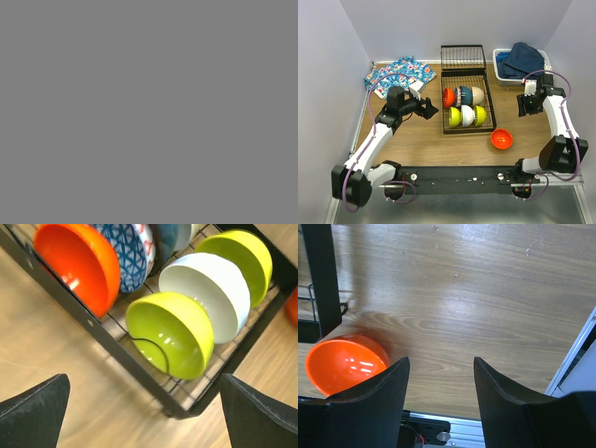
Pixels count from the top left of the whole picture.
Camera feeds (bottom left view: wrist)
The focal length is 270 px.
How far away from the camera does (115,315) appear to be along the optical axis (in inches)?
14.60

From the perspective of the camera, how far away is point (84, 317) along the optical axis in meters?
0.30

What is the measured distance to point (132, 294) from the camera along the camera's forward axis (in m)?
0.39

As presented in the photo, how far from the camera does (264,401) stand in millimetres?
99

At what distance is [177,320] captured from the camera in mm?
310

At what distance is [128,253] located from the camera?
1.003 feet

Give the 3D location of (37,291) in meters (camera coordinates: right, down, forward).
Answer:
(-0.147, -0.058, 0.358)

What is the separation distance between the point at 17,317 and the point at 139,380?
0.564ft

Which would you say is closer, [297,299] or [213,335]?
[213,335]

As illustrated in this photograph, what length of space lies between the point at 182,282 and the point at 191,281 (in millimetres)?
17

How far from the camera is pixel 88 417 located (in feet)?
1.05

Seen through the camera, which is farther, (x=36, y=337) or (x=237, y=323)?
(x=36, y=337)

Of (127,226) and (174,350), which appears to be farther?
(174,350)

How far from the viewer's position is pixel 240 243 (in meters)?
0.32

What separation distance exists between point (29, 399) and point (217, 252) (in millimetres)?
307

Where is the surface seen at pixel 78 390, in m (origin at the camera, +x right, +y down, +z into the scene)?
(-0.085, 0.067, 0.329)

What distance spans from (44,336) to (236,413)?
282 mm
